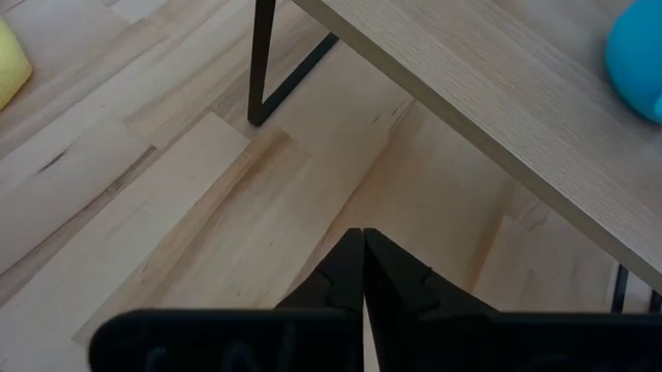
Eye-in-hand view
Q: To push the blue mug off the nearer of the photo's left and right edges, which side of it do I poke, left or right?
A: left
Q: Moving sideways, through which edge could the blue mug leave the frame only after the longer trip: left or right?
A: left
